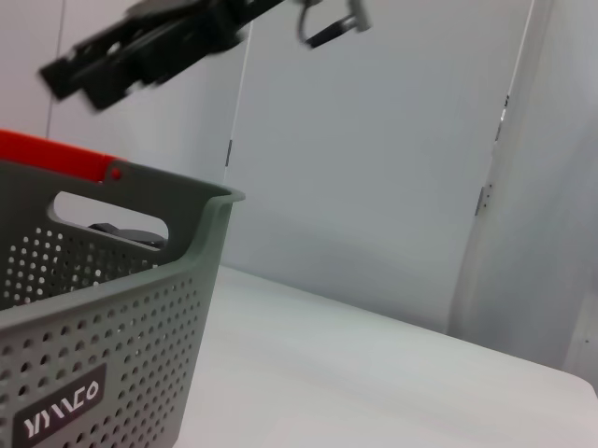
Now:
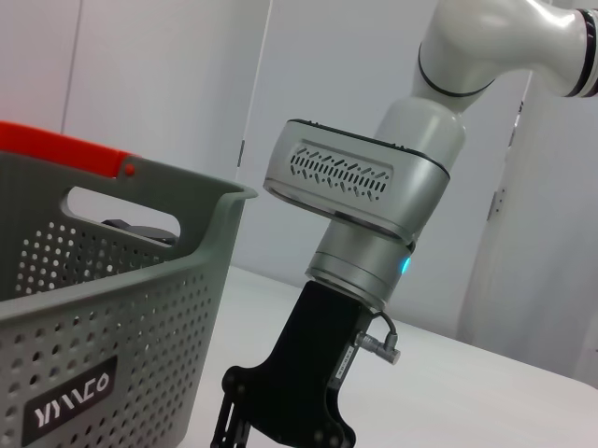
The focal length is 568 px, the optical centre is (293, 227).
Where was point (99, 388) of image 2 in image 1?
[89, 396]
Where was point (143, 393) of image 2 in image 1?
[134, 399]
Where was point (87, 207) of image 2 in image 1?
[73, 211]
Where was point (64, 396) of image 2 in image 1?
[53, 405]
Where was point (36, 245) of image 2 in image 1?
[24, 250]
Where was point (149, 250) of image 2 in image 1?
[137, 254]
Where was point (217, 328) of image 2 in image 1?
[208, 329]
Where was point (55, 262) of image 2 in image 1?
[43, 268]
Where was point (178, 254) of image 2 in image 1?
[167, 258]
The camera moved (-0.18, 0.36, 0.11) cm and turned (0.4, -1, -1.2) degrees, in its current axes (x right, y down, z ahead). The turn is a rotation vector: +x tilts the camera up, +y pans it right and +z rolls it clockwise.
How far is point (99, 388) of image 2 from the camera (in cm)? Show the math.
In image 1: (89, 396)
Lens distortion: small
Corrected for the turn = (89, 396) rotated by (-0.4, 1, 1.2) degrees = (96, 395)
Shift in y = 395 - 388 = 7 px, too small to triangulate
Depth ≈ 27.4 cm
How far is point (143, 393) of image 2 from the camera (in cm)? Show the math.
In image 1: (134, 399)
Lens distortion: small
Corrected for the turn = (134, 399) rotated by (-0.4, 1, 1.2) degrees = (141, 399)
Shift in y = 399 - 393 = 6 px, too small to triangulate
Depth ≈ 31.9 cm
